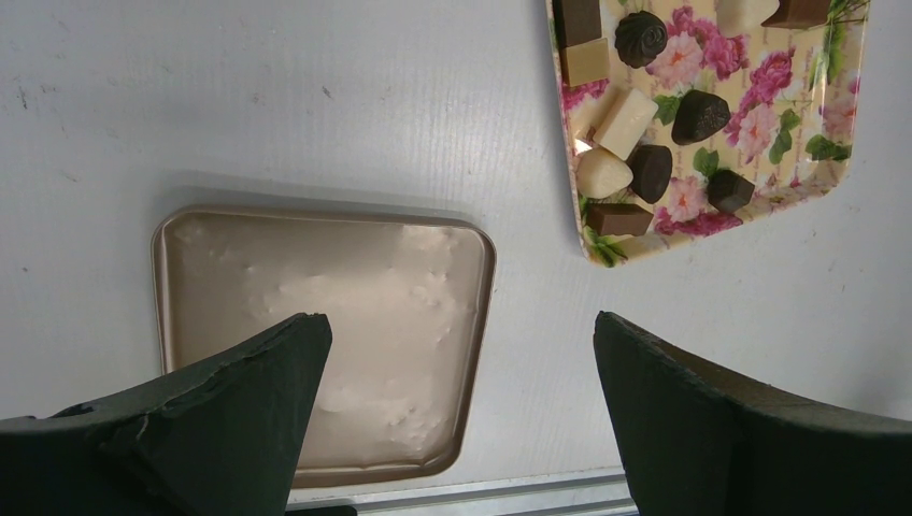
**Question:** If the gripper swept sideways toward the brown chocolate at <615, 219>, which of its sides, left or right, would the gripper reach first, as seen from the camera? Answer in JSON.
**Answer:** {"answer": "left"}

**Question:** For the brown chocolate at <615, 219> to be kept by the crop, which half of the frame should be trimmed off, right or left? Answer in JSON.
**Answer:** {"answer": "left"}

